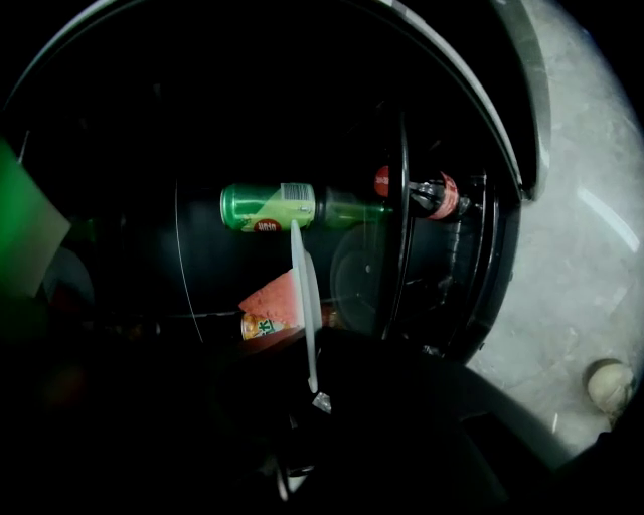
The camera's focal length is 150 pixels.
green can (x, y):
(270, 207)
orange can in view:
Y
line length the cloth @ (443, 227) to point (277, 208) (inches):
Not in frame
